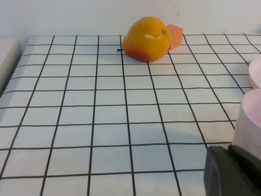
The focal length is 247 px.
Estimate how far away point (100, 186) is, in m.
0.275
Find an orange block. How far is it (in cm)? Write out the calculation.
Position in the image: (174, 36)
Opposite edges: (174, 24), (176, 47)
Apparent size = sqrt((176 - 174)^2 + (47 - 24)^2) = 23 px
True size: about 4.7 cm
Distance = focal length * true size / apparent size = 247 * 4.7 / 23 = 50.5 cm
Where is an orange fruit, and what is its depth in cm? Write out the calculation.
Position in the image: (147, 39)
Opposite edges: (137, 58), (160, 20)
Apparent size = sqrt((160 - 137)^2 + (58 - 20)^2) = 44 px
True size: about 8.3 cm
Distance = focal length * true size / apparent size = 247 * 8.3 / 44 = 46.6 cm
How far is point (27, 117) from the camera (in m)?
0.354
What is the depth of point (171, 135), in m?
0.338
